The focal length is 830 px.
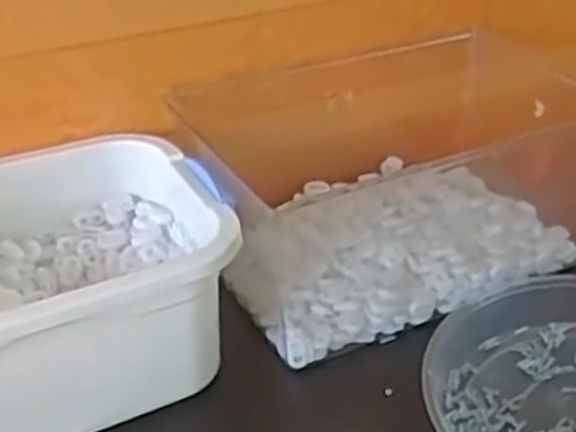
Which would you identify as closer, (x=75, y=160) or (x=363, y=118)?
(x=75, y=160)

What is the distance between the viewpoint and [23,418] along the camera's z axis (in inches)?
20.02

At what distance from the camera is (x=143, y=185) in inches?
25.33

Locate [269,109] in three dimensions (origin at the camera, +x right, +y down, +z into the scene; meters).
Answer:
(-0.015, -0.088, 0.696)

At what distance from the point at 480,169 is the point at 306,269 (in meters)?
0.230

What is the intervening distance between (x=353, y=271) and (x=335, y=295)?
35 millimetres

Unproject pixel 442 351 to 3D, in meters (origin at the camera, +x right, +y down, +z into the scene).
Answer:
(0.105, 0.092, 0.557)

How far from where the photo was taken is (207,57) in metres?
0.652

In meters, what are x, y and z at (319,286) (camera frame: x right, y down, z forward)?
(0.024, 0.054, 0.636)

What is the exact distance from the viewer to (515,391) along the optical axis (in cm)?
55.3

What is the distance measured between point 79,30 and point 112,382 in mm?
249

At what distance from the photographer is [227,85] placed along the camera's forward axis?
671 mm

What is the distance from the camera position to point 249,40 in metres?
0.656

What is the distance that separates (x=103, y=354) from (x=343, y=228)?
0.258 m

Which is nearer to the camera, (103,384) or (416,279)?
(103,384)

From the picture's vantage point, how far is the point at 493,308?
59.5 centimetres

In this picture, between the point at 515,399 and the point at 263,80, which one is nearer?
the point at 515,399

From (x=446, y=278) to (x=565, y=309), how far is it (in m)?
0.093

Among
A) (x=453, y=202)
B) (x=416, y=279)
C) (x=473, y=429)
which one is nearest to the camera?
(x=473, y=429)

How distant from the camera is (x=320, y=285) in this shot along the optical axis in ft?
2.101

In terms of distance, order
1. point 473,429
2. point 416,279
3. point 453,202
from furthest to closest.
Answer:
point 453,202, point 416,279, point 473,429

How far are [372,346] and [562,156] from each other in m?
0.231

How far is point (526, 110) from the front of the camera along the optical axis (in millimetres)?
703
